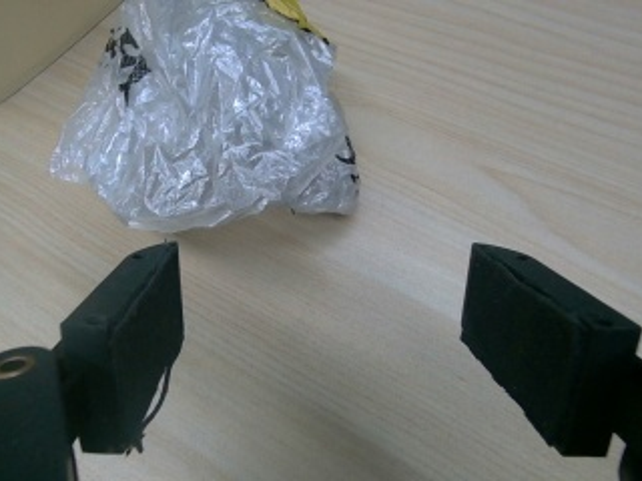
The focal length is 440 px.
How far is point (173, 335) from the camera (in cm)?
9.0
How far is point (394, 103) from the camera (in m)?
0.20
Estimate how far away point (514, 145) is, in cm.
19.0
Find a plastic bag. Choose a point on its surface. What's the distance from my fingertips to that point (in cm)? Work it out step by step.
Where the fingertips would meet: at (318, 265), depth: about 11.2 cm
Plastic bag: at (203, 137), depth: about 12.3 cm
Forward = object depth - fingertip depth = 12.3 - 11.2 = 1.1 cm
Right of the fingertips: about -3.1 cm
Down from the fingertips: about -3.6 cm
Distance = sqrt(forward^2 + right^2 + down^2) = sqrt(1.1^2 + (-3.1)^2 + (-3.6)^2) = 4.9 cm
